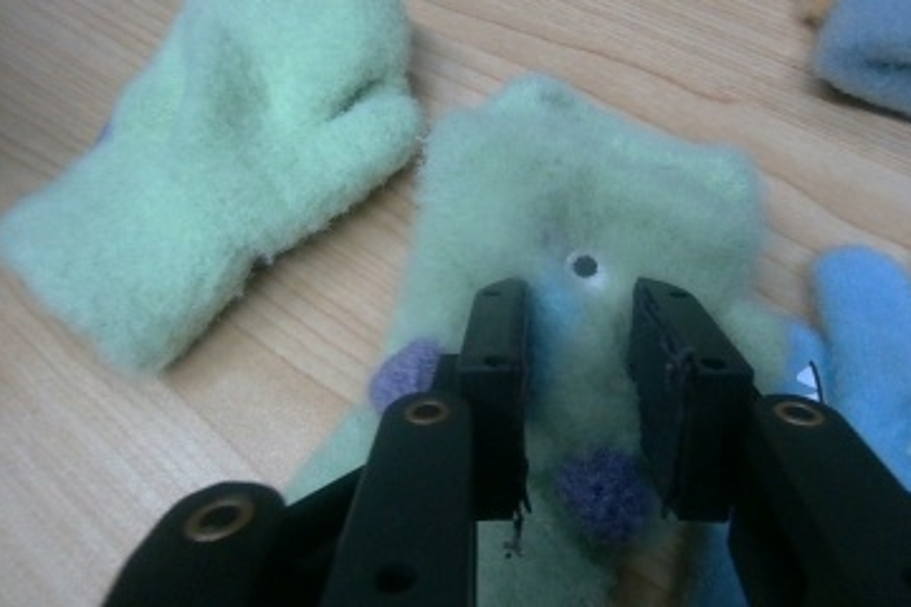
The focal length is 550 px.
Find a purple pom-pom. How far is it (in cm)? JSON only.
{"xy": [603, 486], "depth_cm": 8.4}
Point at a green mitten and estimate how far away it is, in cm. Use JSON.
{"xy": [266, 117], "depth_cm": 13.0}
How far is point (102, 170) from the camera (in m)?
0.13
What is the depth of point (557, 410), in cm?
9.0
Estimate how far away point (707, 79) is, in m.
0.15
